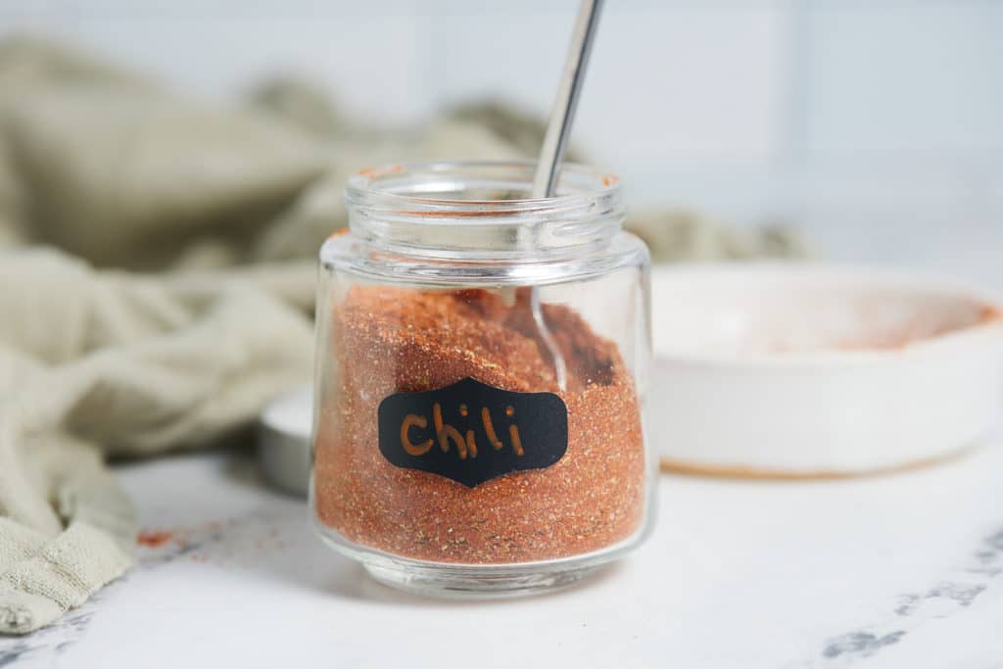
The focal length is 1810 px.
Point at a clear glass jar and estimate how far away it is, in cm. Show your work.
Pixel: (482, 378)
Edges: (482, 165), (482, 595)
Span in pixels = 595 - 165 = 430 px
Actual span ~ 8.0 cm
Depth = focal length * actual span / span in pixels = 1810 * 8.0 / 430 = 33.7 cm
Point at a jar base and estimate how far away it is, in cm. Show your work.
Pixel: (475, 580)
Edges: (367, 572), (599, 568)
Span in pixels = sqrt((599 - 367)**2 + (572 - 568)**2) = 232 px
Actual span ~ 4.4 cm
Depth = focal length * actual span / span in pixels = 1810 * 4.4 / 232 = 34.3 cm
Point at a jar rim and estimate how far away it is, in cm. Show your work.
Pixel: (460, 173)
Edges: (346, 187), (619, 190)
Span in pixels = sqrt((619 - 346)**2 + (190 - 187)**2) = 273 px
Actual span ~ 5.4 cm
Depth = focal length * actual span / span in pixels = 1810 * 5.4 / 273 = 35.8 cm
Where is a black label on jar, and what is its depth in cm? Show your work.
Pixel: (471, 430)
Edges: (379, 430), (566, 430)
Span in pixels = 566 - 379 = 187 px
Actual span ~ 3.4 cm
Depth = focal length * actual span / span in pixels = 1810 * 3.4 / 187 = 32.9 cm
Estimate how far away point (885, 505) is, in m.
0.395
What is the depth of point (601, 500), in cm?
34.0
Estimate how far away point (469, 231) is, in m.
0.335
